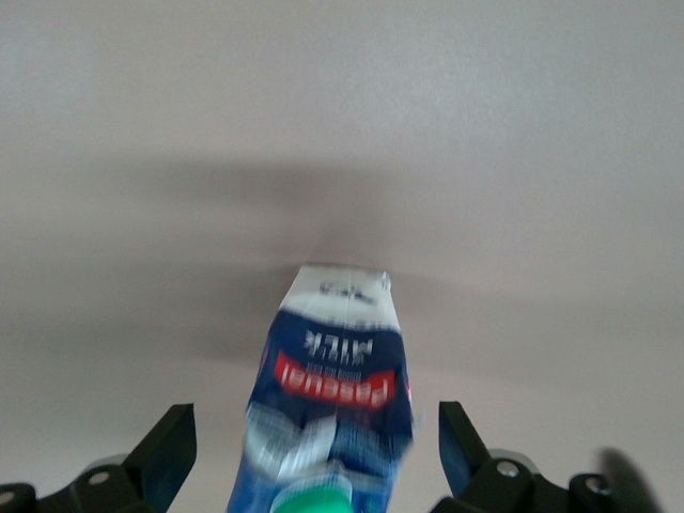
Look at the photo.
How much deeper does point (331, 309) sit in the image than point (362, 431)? 7.9 centimetres
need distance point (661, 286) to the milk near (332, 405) 31.0 centimetres
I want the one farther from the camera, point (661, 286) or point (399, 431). Point (661, 286)
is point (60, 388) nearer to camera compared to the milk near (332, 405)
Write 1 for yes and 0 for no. 0
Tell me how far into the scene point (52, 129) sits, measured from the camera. 30.8 centimetres
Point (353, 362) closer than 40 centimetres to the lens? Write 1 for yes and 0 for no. 1
